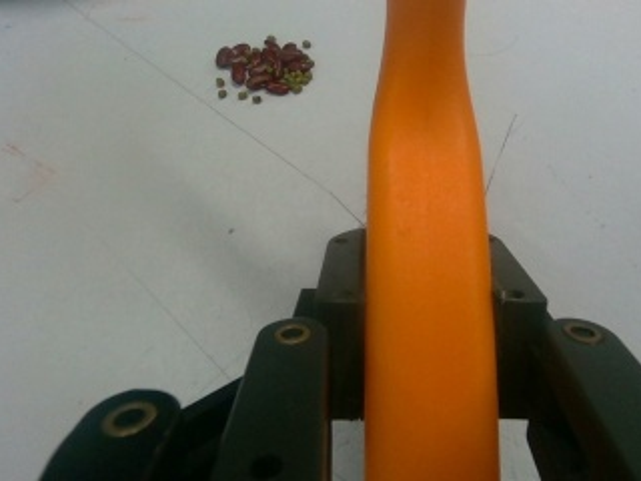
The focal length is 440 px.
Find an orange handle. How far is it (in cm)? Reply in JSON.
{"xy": [429, 411], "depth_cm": 7.0}
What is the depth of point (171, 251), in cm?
20.2
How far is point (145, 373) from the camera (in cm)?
17.2
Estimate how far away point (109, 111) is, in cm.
25.3
